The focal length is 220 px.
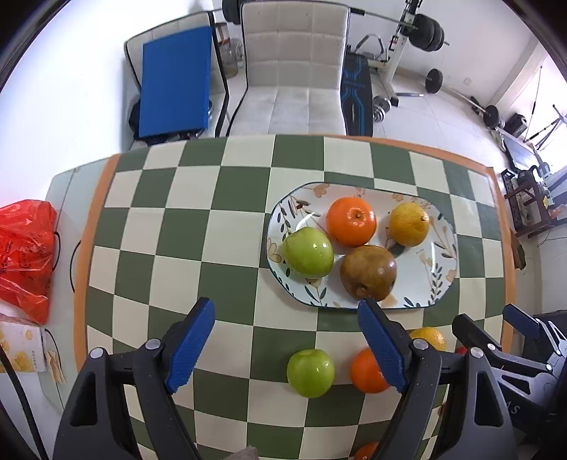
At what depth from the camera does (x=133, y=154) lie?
32.8 cm

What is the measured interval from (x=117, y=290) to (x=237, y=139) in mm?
319

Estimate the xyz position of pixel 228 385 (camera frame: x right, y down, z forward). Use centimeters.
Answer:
(-7.5, 19.5, 23.4)

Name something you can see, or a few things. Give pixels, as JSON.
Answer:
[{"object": "crumpled red plastic bag", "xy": [25, 255]}]

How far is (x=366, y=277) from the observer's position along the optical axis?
0.205 m

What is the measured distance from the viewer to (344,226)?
235 mm

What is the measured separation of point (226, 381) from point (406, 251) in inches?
11.94

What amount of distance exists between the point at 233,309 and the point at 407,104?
1910mm

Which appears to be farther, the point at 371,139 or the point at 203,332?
the point at 371,139

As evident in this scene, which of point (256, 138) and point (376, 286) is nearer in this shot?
point (376, 286)

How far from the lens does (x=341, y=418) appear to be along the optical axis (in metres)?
0.219

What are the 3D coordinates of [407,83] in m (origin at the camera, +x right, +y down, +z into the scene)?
(1.146, -1.469, 1.405)

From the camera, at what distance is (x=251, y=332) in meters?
0.254

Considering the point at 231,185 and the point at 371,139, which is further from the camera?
the point at 371,139

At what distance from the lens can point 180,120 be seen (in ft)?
2.103

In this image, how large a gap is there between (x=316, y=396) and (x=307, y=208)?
0.234 m

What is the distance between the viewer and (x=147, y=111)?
600mm

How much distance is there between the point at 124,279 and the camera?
0.269 m
